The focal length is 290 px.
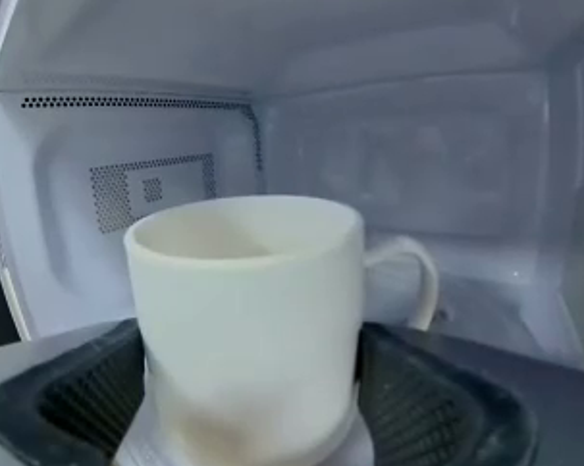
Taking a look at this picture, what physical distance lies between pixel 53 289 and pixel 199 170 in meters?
0.178

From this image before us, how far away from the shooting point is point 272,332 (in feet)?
0.226

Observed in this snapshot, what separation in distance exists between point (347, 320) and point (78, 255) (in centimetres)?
20.2

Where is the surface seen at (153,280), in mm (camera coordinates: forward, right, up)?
(69, -34, -13)

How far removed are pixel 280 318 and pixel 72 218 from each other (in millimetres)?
194

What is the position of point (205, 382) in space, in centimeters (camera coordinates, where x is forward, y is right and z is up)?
(7.3, -2.2, -4.0)

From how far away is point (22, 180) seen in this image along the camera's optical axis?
131 mm

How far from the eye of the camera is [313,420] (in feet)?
0.274

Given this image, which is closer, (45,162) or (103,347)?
(103,347)

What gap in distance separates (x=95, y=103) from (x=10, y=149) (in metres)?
0.071

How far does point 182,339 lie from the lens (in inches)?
2.79

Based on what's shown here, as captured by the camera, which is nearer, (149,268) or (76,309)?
(149,268)

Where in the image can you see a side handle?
[426, 276]

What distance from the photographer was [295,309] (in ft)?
0.228

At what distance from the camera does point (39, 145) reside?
0.137m

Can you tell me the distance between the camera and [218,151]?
11.86 inches

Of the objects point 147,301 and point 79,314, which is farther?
point 79,314

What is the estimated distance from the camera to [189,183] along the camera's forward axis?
282 mm
